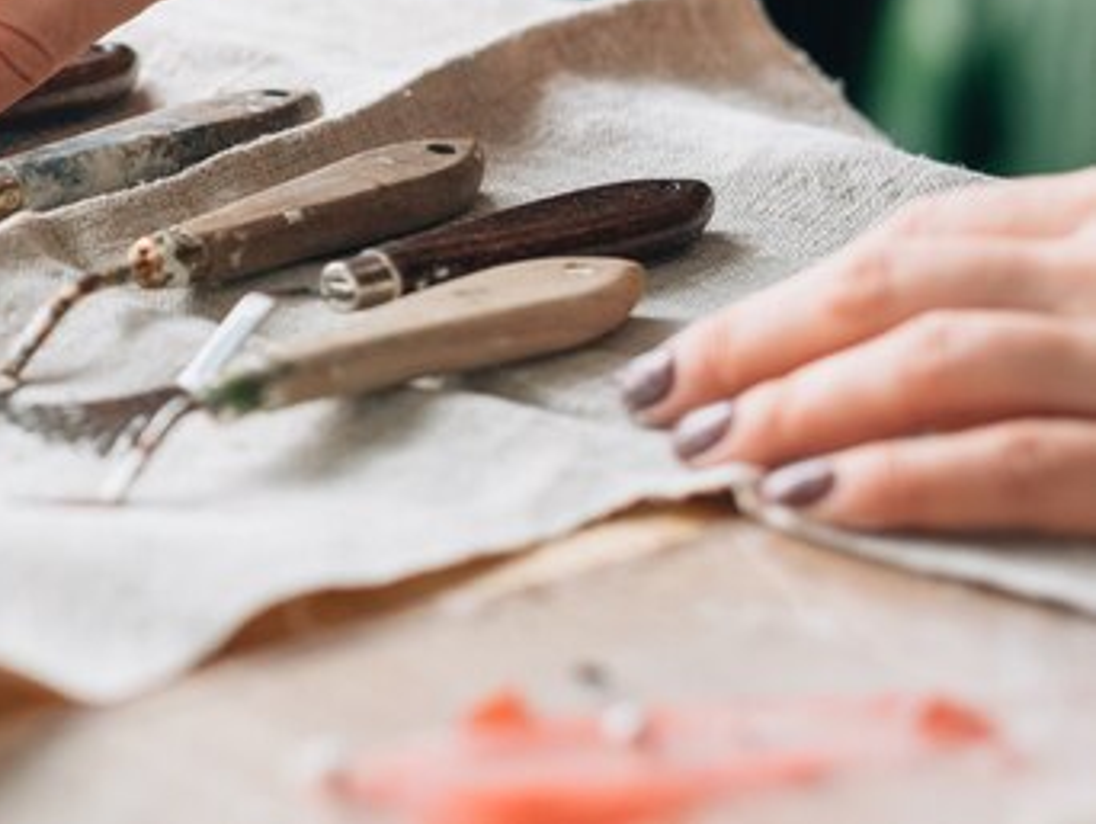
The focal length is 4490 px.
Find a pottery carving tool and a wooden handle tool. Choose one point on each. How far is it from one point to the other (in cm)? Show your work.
Pottery carving tool: at (171, 261), depth: about 102.4 cm
Wooden handle tool: at (395, 347), depth: about 96.6 cm
Difference in the image plane: about 5.0 cm
Depth difference = 102.4 - 96.6 = 5.8 cm
Distance = sqrt(difference in the image plane^2 + depth difference^2) = sqrt(5.0^2 + 5.8^2) = 7.7 cm
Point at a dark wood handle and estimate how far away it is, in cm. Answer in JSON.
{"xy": [559, 229], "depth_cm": 103.6}
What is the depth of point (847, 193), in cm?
110.0
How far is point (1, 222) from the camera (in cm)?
106.6
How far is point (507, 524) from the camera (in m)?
0.922
